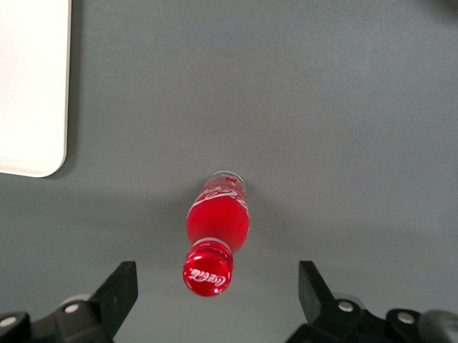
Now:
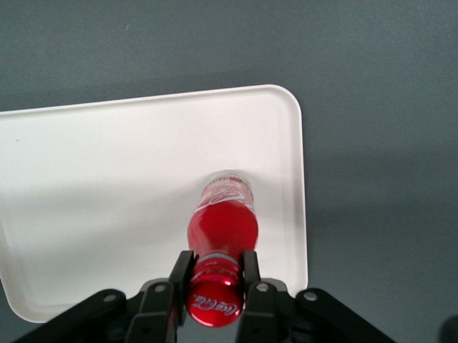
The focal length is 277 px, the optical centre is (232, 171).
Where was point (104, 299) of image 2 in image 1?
on the gripper
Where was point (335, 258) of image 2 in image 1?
[101, 141]
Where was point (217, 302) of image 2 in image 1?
moved
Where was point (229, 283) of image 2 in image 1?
moved
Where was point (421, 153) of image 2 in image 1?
[200, 43]
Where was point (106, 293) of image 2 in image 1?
on the gripper
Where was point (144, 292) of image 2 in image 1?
on the gripper
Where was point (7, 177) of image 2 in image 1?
out of view
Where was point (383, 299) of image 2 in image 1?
[149, 202]
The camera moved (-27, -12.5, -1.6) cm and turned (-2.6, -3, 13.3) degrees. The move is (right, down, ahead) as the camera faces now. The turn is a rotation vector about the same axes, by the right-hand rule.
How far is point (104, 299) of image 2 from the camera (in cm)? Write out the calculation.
Match in image 1: it moves with the camera, so can't triangulate
Depth by eye ≈ 10.3 cm
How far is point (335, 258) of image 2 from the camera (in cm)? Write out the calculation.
Match in image 1: (101, 141)
Lens distortion: small
Corrected for the turn = (101, 141) rotated by (2.6, 3, -13.3) degrees = (113, 158)
Disparity in x = 113 - 335 = -222 px
Pixels from centre = 113 - 232 = -119 px
Depth = (focal length · move right - pixels from centre · move ahead) / disparity = (277 · (-27) - (-119) · (-1.6)) / (-222) = (-7479 - 190.4) / (-222) = -7669.4 / (-222) = 34.5 cm
